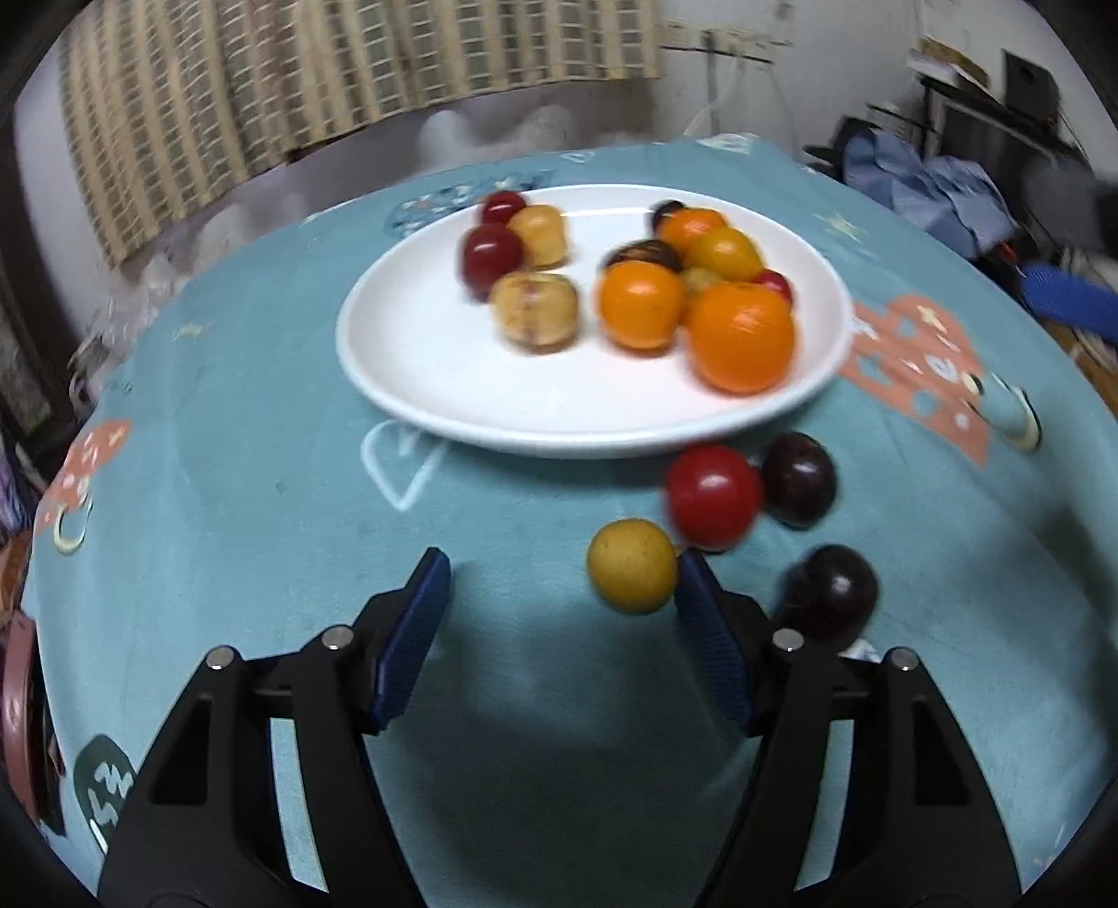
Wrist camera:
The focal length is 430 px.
Rotate this image 180 degrees: would the yellow fruit at 630,556 then appear lower than the big dark red fruit at 490,247?
=> No
Moving straight from the camera at a steady speed, which of the yellow fruit at 630,556 or the big dark red fruit at 490,247 would be reached sooner?
=> The yellow fruit
